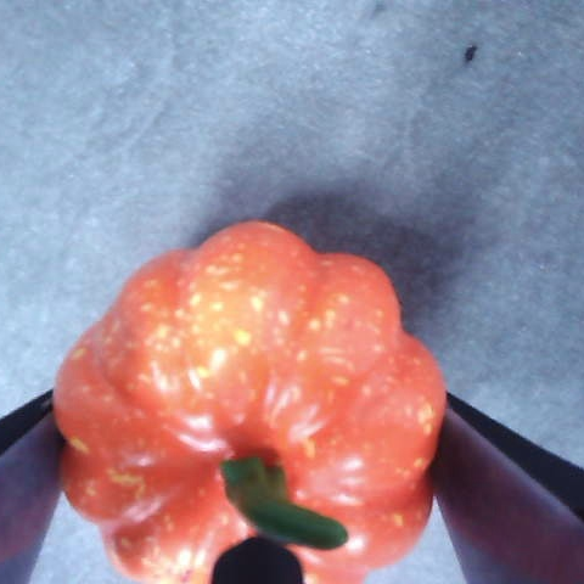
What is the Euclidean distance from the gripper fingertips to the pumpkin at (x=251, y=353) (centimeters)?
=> About 4.3cm.
